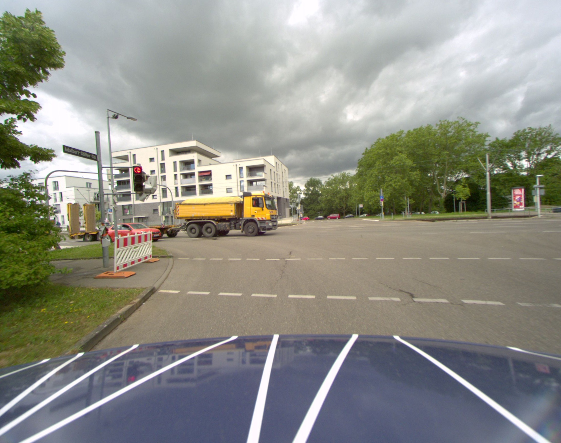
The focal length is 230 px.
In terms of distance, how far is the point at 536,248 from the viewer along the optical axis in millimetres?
8234

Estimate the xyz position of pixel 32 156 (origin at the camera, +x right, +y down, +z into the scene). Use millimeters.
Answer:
(-7939, -2080, 7306)

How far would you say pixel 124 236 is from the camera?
15.7 m

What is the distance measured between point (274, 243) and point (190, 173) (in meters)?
47.1

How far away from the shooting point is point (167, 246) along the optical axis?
45.5ft

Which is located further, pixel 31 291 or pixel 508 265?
pixel 508 265

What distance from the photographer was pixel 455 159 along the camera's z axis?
45.4m

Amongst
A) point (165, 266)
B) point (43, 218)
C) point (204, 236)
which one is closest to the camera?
point (43, 218)

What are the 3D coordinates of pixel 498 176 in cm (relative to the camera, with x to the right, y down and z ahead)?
(3976, -818, 4337)

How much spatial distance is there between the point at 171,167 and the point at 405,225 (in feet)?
160

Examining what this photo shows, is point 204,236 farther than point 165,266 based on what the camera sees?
Yes

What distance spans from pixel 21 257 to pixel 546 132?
6459cm

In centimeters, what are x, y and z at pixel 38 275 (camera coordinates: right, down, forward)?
(-465, 104, 441)

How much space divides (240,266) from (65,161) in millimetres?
5817

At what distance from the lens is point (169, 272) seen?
282 inches

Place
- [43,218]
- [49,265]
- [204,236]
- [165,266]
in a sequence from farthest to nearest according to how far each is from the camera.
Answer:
[204,236] → [165,266] → [43,218] → [49,265]

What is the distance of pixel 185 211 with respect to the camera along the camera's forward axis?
57.6ft

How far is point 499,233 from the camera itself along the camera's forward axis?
40.8 ft

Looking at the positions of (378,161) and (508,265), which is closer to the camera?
(508,265)

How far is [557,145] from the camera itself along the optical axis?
4106 cm

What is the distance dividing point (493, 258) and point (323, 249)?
5468 mm

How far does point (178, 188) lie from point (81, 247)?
136 feet

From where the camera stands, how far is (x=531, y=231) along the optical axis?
12.8 m
